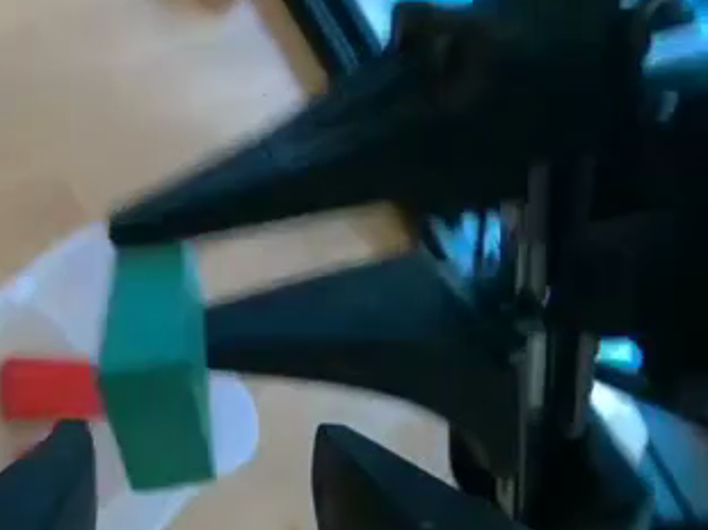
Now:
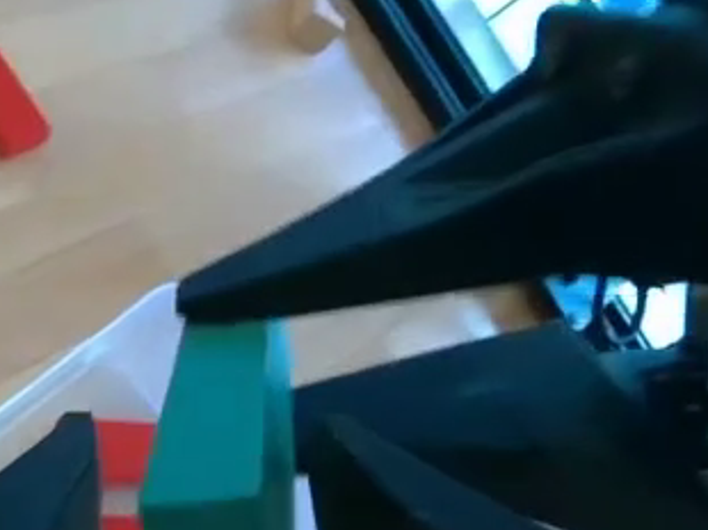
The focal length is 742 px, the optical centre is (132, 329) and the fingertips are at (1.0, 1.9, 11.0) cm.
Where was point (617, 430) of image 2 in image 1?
[458, 328]
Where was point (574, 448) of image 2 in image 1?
[427, 342]
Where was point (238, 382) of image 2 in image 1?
[163, 289]
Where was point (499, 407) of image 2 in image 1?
[371, 314]
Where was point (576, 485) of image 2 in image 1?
[428, 368]
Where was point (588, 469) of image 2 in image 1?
[436, 357]
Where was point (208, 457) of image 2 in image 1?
[147, 338]
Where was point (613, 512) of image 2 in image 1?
[452, 386]
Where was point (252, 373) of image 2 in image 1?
[173, 283]
